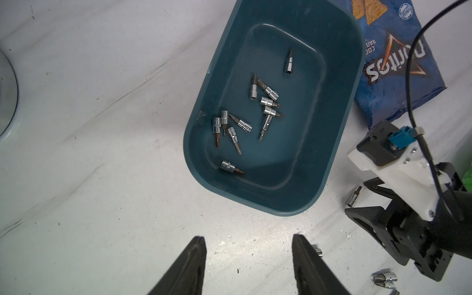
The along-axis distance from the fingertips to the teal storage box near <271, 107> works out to 0.18 m.
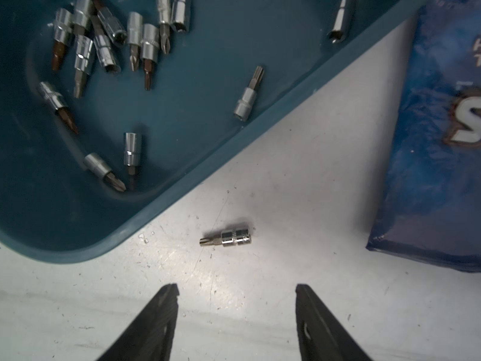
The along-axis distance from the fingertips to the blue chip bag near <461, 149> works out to 0.05 m.
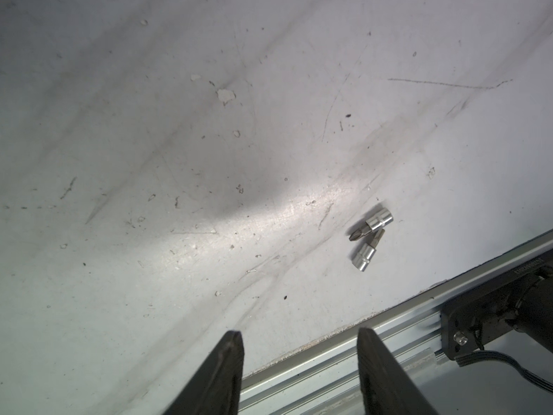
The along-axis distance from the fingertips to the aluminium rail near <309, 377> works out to 0.06 m.
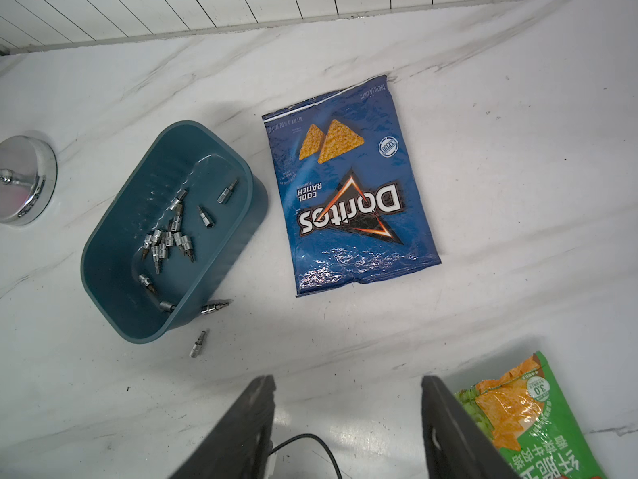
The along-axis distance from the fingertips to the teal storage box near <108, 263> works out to 0.25 m.
